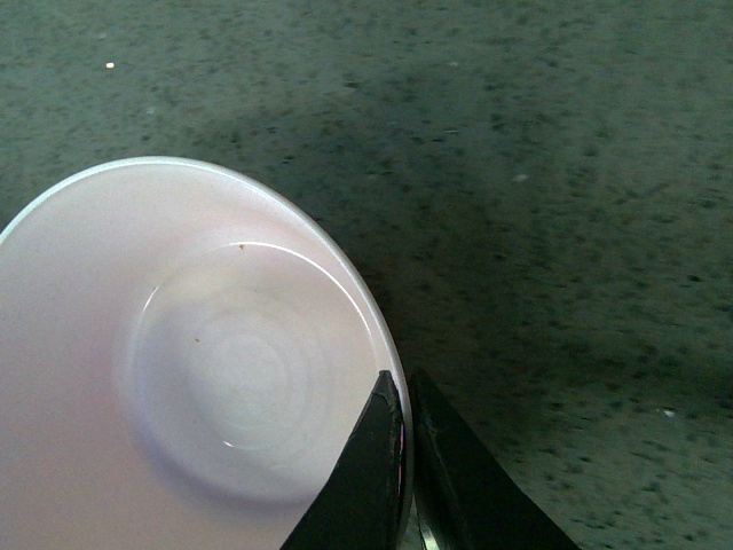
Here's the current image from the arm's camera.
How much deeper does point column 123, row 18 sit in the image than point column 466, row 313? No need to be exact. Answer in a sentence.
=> The range offset of point column 123, row 18 beyond point column 466, row 313 is 8 centimeters.
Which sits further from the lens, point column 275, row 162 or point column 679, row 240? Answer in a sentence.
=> Of point column 679, row 240 and point column 275, row 162, the more distant from the viewpoint is point column 275, row 162.
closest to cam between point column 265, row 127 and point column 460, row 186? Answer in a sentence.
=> Looking at point column 265, row 127 and point column 460, row 186, what sits nearer the lens is point column 460, row 186.
